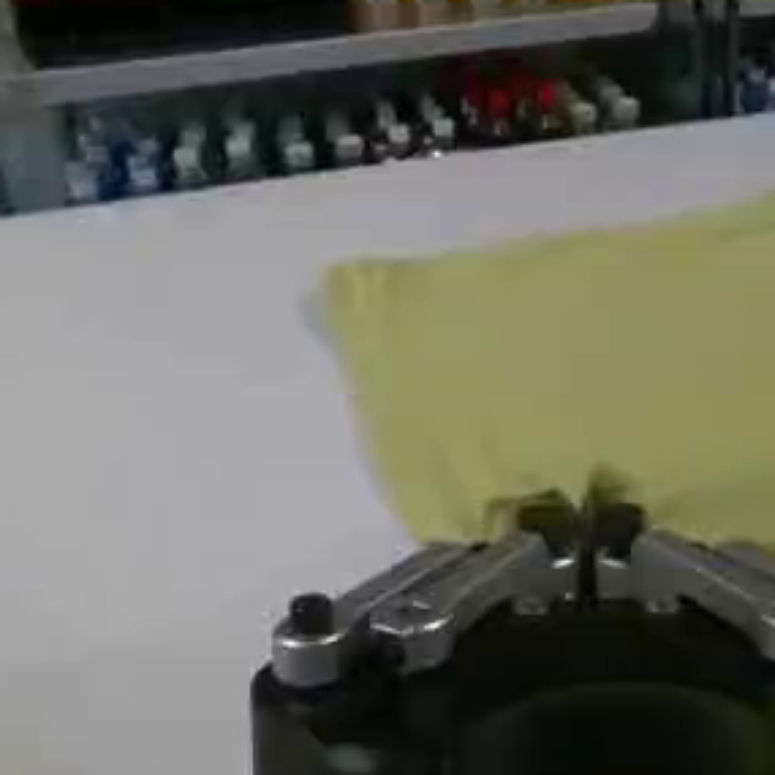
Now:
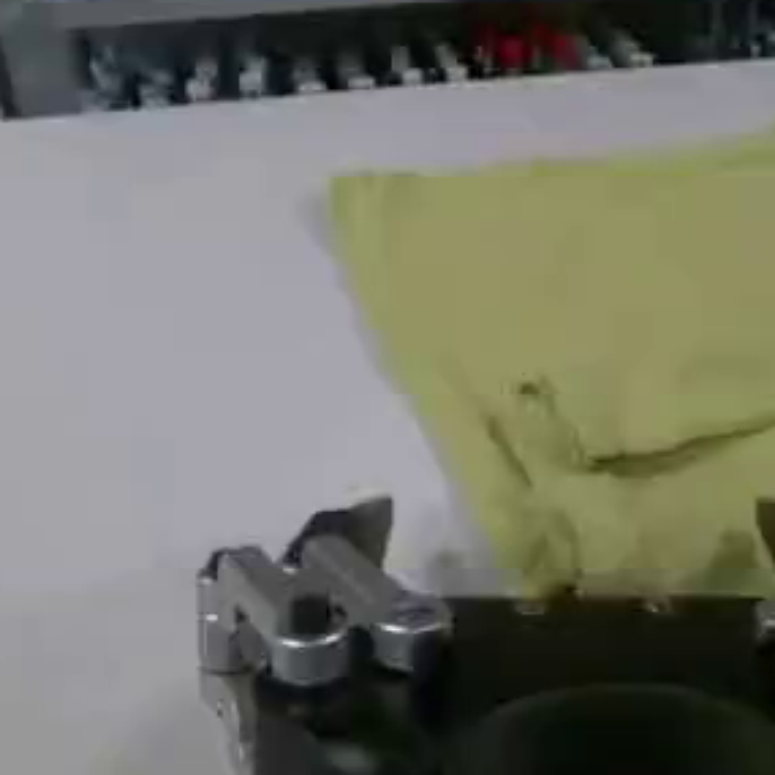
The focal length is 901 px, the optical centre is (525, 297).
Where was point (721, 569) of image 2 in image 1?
hidden
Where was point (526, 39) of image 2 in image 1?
[511, 90]
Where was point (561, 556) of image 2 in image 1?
hidden
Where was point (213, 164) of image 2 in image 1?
[206, 257]
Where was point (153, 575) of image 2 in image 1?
[166, 730]
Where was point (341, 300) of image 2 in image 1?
[344, 403]
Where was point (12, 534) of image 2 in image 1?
[17, 690]
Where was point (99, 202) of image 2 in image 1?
[92, 305]
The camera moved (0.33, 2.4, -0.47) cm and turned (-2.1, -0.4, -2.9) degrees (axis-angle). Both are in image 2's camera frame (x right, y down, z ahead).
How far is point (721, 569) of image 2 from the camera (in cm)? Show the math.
In image 1: hidden, so can't triangulate
Depth ~ 23.5 cm
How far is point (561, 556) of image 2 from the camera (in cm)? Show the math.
In image 1: hidden, so can't triangulate
Depth ~ 24.4 cm
